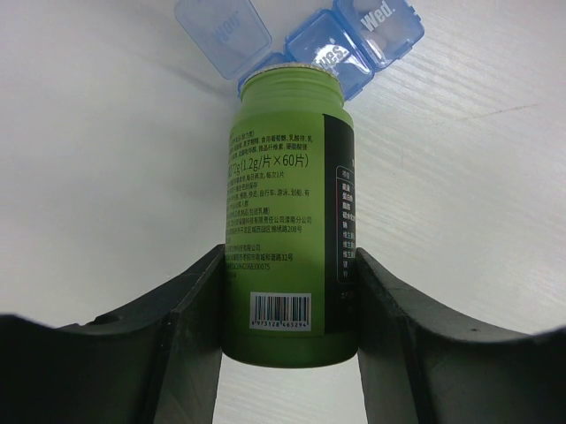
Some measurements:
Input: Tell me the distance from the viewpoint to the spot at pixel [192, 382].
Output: Maybe 90 millimeters.
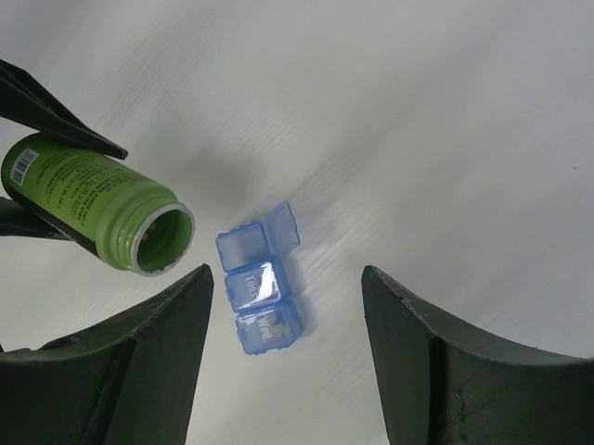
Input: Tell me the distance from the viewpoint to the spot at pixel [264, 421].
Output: Maybe 263 millimeters.
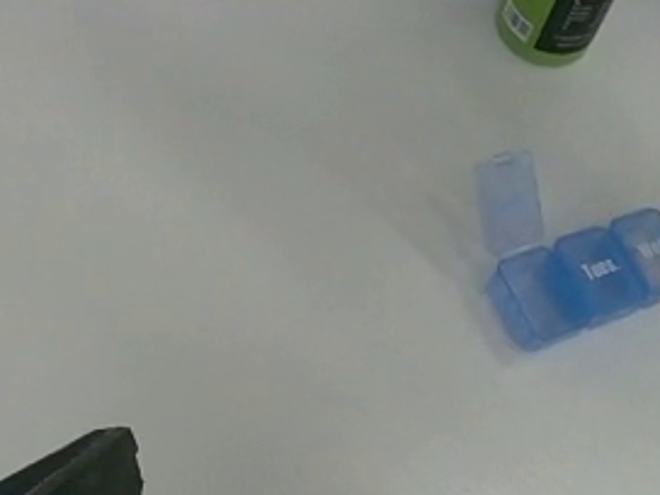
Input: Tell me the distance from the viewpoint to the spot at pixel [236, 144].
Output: Maybe 425 millimeters.
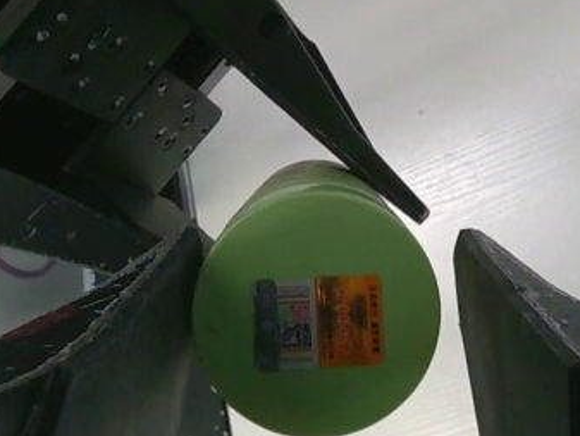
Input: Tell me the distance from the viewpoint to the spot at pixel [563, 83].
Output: Maybe 460 millimeters.
